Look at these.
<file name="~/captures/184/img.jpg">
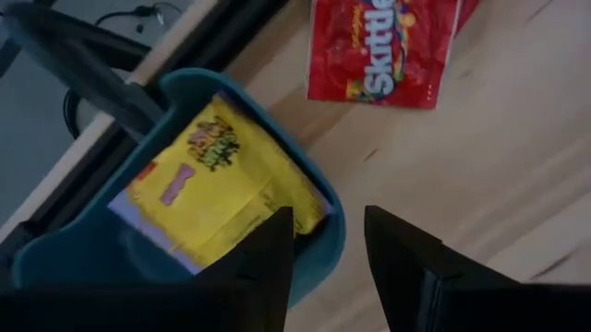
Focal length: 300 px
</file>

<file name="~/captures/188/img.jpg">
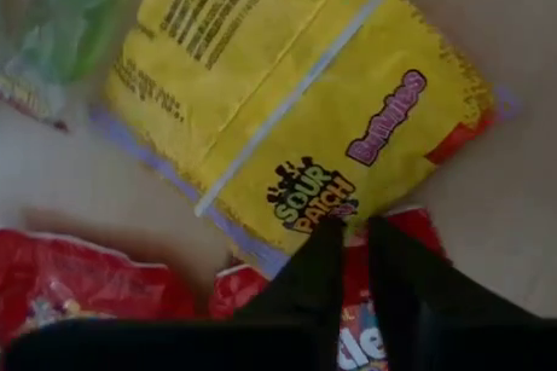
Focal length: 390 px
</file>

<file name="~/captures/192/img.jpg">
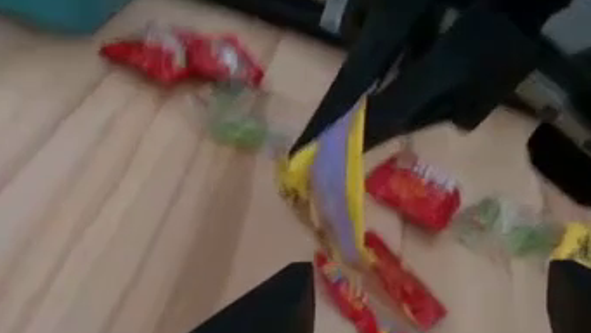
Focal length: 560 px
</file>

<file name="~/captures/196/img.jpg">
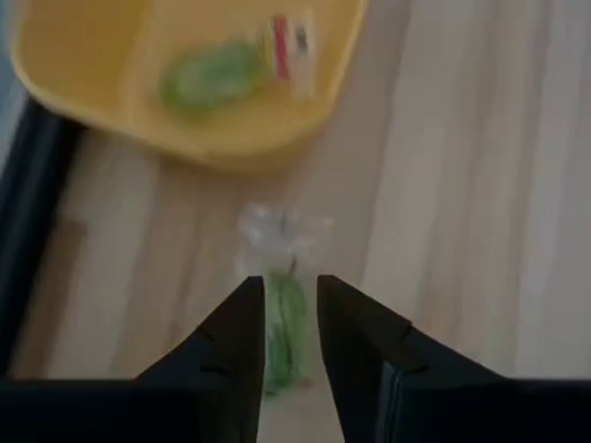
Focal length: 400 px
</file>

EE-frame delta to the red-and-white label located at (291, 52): right: 0.8 cm / up: 6.7 cm / forward: 9.1 cm
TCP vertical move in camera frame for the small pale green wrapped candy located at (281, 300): down
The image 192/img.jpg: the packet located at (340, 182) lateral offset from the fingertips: left: 1.9 cm
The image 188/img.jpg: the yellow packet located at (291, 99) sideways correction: left: 1.5 cm
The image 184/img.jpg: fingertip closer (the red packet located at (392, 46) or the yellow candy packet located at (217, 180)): the yellow candy packet
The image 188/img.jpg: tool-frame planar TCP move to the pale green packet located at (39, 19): left: 8.0 cm / up: 5.7 cm
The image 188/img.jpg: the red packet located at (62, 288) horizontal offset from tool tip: left: 9.4 cm
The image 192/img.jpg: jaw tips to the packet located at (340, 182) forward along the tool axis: 4.6 cm
